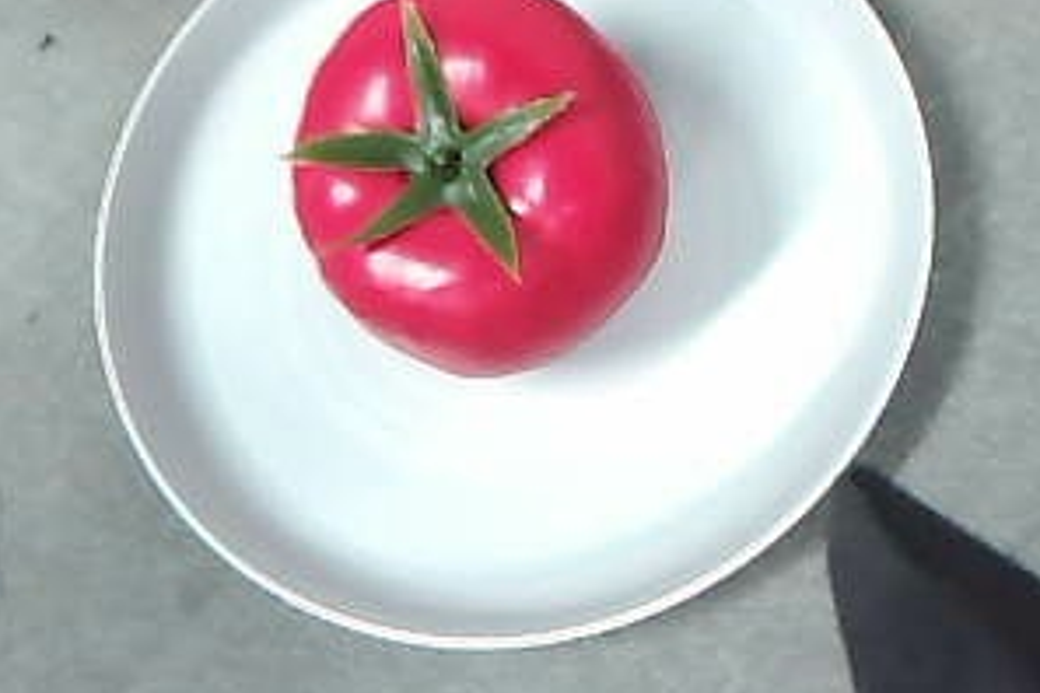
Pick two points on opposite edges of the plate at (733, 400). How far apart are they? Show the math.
Real span ≈ 18.4 cm
Opposite edges: (96, 248), (929, 248)
Span in pixels = 929 - 96 = 833 px
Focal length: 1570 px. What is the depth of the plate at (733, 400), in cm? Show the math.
Distance = focal length × real span / span in pixels = 1570 × 18.4 / 833 = 34.7 cm
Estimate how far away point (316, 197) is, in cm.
30.8
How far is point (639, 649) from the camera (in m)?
0.32
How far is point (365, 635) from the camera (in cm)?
33.1
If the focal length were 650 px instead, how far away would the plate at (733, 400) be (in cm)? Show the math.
Distance = focal length × real span / span in pixels = 650 × 18.4 / 833 = 14.4 cm
